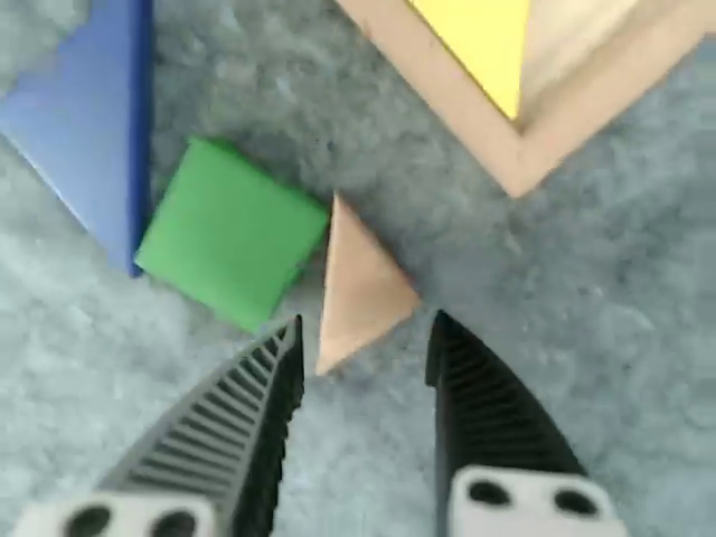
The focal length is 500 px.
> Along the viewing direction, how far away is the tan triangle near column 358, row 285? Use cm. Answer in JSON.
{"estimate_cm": 12.3}
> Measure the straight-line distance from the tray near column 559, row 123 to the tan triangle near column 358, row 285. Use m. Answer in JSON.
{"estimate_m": 0.058}
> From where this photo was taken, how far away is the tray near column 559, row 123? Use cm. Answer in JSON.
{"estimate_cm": 11.0}
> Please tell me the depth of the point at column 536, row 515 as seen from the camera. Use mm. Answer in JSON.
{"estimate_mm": 69}
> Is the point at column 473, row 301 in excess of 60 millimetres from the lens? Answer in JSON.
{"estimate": true}
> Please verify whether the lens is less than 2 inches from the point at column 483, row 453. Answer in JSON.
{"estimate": false}
